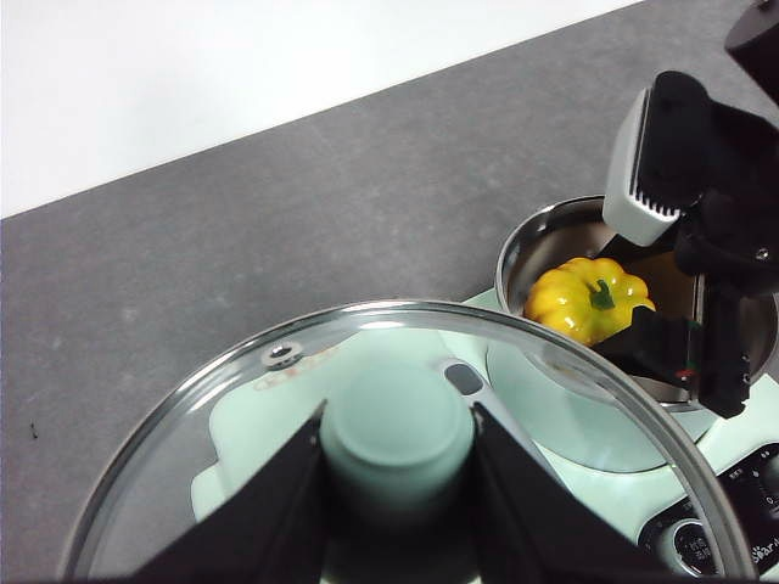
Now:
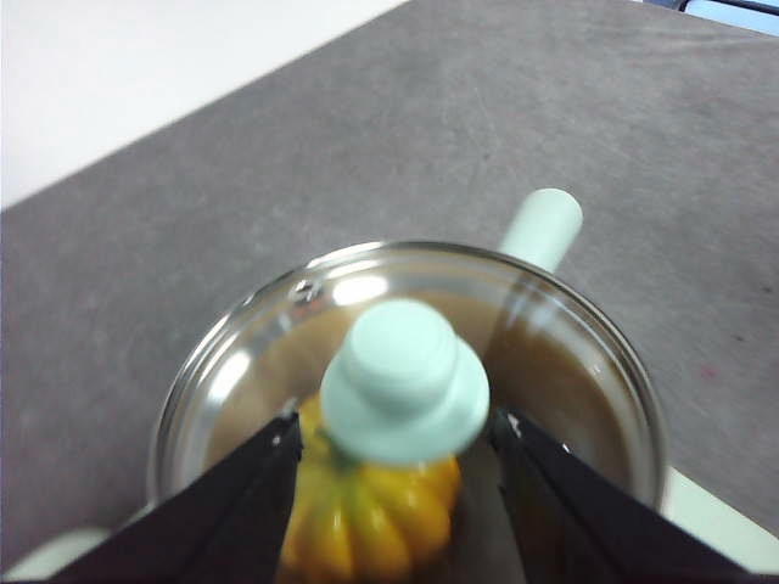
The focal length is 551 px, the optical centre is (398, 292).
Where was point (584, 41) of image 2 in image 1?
out of view
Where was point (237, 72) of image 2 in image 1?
[489, 40]
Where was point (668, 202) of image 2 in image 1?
out of view
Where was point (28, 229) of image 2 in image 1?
[330, 131]
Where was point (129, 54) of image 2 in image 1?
[424, 15]
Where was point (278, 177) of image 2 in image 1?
[511, 131]
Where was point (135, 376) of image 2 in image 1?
[403, 245]
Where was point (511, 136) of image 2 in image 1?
hidden
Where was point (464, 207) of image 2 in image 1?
hidden
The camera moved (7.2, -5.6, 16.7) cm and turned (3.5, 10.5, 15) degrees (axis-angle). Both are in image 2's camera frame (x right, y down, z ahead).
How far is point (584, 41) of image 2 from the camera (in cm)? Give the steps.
Match in image 1: out of view, so can't triangulate
Depth ≈ 62.9 cm
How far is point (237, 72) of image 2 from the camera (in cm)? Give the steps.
Match in image 1: (489, 40)
Lens distortion: small
With the camera's turn undone = (489, 40) rotated by (-3.5, -10.5, -15) degrees = (325, 79)
Shift in x = 325 - 237 = 88 px
Pixels from centre = 325 - 398 = -73 px
Depth = (focal length × move right - pixels from centre × move ahead) / shift = (551 × 7.2 - (-73) × 16.7) / 88 = (3967.2 - (-1219.1)) / 88 = 5186.3 / 88 = 58.9 cm
